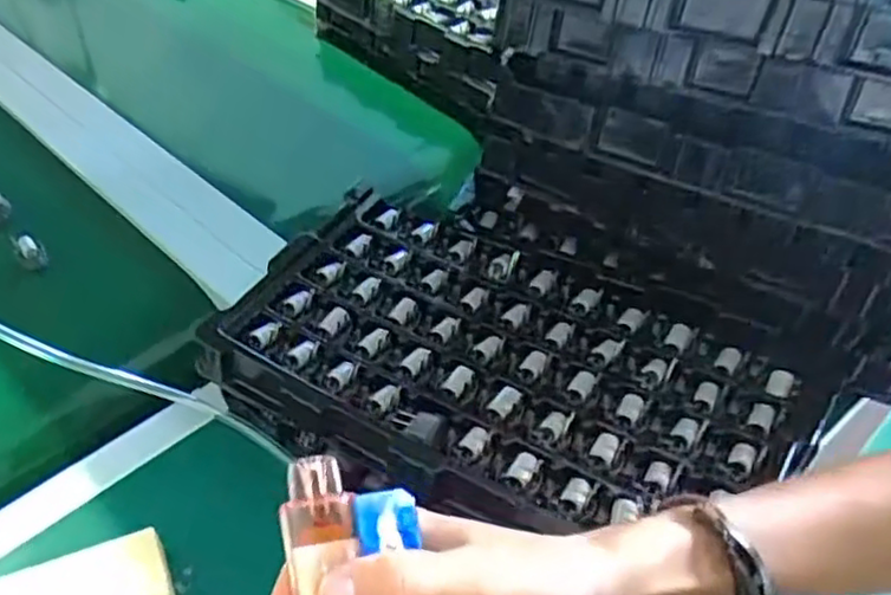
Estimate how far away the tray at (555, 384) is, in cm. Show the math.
Opposite edges: (334, 213), (763, 482)
Real size ≈ 33.5 cm
Apparent size = √((763 - 334)² + (482 - 213)²) = 506 px
Focal length ≈ 790 px
Depth = focal length · real size / apparent size = 790 · 33.5 / 506 = 52.3 cm
